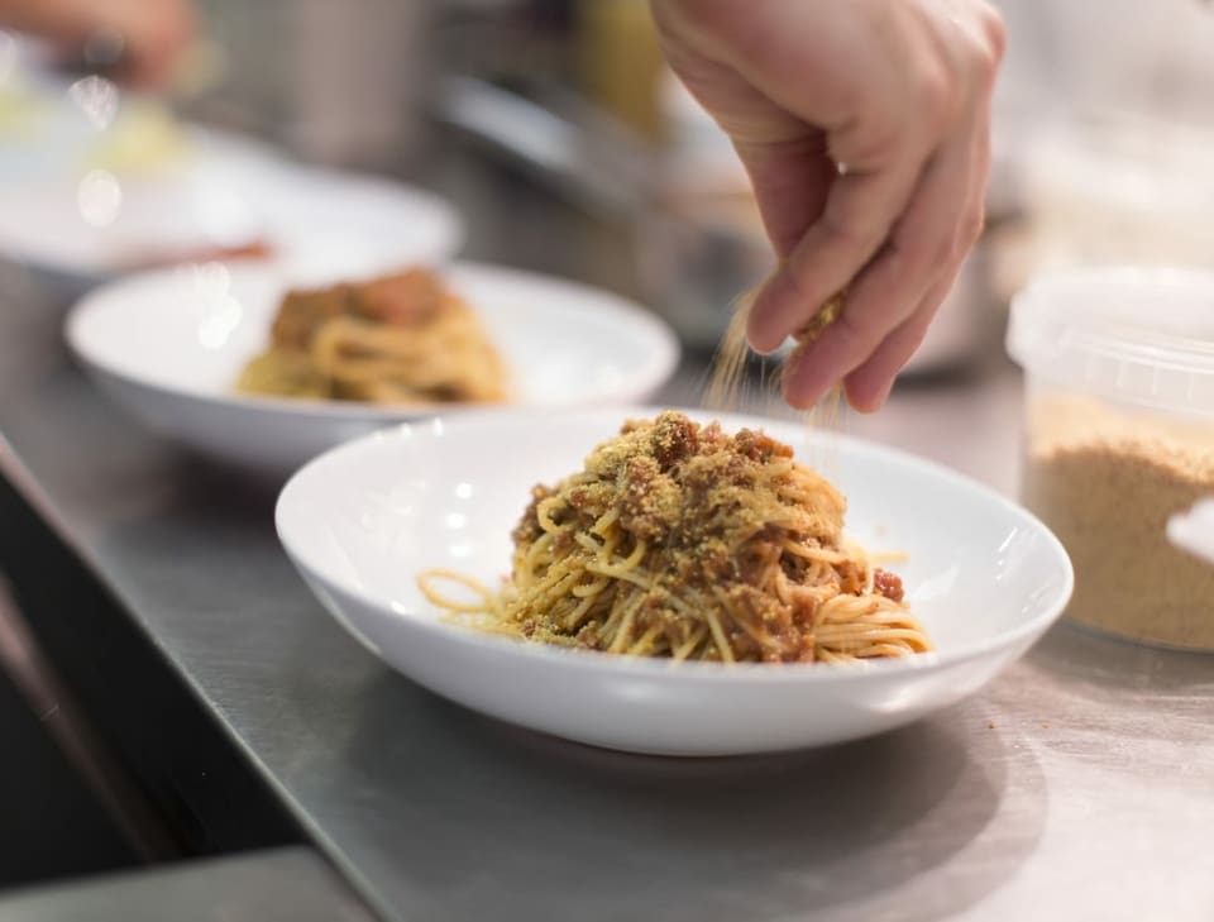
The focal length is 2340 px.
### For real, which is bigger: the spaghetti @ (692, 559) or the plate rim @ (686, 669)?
the plate rim

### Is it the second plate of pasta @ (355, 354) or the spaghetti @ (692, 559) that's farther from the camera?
the second plate of pasta

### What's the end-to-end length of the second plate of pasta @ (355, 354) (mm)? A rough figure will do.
268 mm

